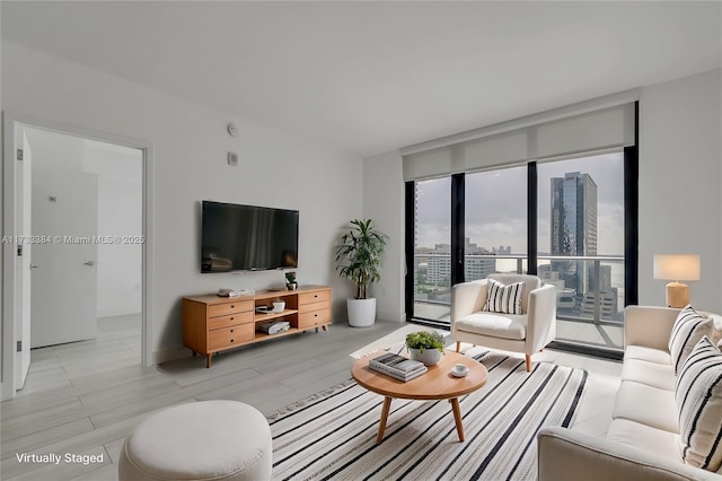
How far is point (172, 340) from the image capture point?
3.33 metres

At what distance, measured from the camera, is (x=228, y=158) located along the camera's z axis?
12.3 ft

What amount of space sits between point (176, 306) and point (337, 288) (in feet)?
7.37

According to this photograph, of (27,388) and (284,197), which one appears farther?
(284,197)

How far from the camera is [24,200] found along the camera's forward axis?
2.76 m

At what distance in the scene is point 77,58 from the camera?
106 inches

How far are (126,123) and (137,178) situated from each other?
3.08m

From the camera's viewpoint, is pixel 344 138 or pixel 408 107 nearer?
pixel 408 107

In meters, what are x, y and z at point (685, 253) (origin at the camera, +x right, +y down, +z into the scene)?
(2.78, 0.11, 2.89)

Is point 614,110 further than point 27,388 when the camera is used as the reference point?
Yes

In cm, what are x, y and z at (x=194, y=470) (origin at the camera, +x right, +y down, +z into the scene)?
(-54, 74, 109)

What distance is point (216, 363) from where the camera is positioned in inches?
128

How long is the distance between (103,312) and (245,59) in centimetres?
482

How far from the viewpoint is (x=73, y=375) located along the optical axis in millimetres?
2922

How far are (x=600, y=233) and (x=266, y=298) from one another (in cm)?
370

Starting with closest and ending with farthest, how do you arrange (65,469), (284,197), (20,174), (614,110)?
1. (65,469)
2. (20,174)
3. (614,110)
4. (284,197)

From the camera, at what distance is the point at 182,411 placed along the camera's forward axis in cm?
142

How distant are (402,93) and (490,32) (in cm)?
105

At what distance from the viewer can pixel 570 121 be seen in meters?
3.52

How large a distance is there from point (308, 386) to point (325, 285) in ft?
7.24

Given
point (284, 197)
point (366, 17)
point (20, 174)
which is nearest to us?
point (366, 17)

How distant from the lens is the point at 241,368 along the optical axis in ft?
10.2

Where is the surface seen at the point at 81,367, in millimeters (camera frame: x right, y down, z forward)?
(-2575, 1171, 3111)
